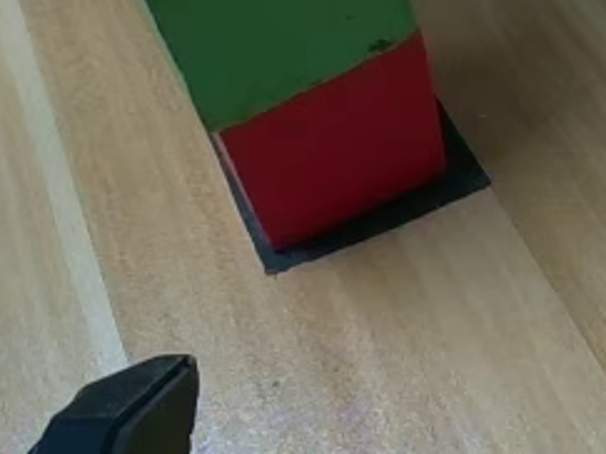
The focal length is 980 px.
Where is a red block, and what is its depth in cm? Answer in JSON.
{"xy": [355, 140], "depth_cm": 18.2}
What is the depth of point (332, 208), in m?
0.194
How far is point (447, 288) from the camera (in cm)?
18.8
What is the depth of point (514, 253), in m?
0.190
